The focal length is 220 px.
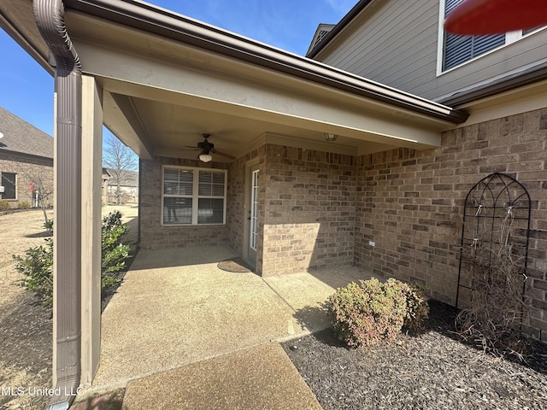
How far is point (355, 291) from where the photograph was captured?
263 cm

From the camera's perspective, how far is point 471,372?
206 cm

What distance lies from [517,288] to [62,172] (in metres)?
4.73

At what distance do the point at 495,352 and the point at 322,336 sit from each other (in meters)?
1.80

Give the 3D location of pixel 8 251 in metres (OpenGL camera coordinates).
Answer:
(-6.69, -1.18, -5.58)

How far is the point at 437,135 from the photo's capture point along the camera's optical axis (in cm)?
355

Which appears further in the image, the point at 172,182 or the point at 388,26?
the point at 172,182

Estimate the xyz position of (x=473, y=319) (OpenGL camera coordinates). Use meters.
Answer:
(2.39, -1.36, -2.64)

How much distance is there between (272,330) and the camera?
104 inches

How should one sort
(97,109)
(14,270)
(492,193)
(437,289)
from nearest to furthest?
1. (97,109)
2. (492,193)
3. (437,289)
4. (14,270)

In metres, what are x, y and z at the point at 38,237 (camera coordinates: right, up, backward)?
(-7.63, -1.07, -7.16)

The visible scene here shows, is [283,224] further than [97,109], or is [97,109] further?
[283,224]

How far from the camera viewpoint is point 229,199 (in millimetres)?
7113

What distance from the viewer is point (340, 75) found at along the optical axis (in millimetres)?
2441

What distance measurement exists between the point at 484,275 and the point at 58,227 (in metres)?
4.32

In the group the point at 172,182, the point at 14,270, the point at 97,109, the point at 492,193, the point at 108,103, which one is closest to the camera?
the point at 97,109

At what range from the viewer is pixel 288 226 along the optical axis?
4.54m

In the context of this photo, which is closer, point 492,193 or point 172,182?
point 492,193

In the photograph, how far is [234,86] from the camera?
223 centimetres

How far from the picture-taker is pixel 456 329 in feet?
9.00

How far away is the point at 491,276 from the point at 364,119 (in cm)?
245

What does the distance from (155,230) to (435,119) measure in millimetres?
6900

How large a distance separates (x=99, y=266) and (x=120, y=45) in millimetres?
1890
